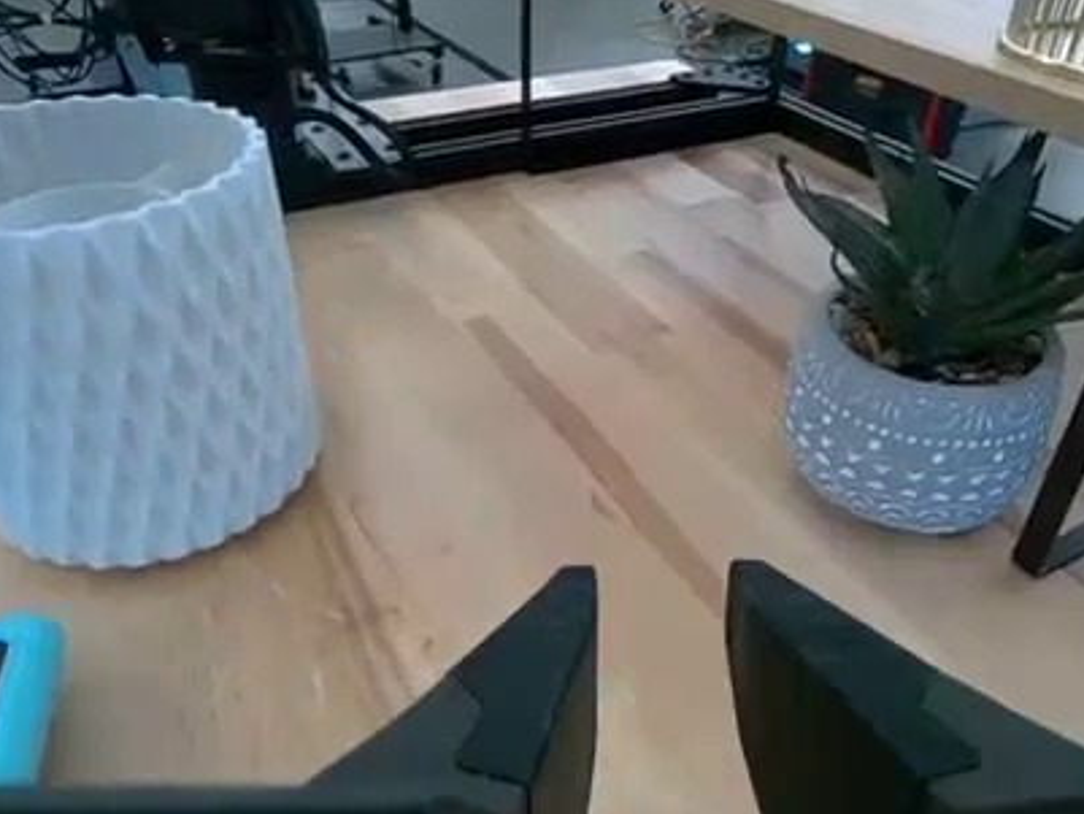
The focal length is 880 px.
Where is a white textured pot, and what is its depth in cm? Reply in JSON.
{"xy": [93, 325], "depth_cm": 24.3}
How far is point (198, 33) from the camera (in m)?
0.455
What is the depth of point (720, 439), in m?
0.356
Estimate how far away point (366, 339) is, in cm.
41.0
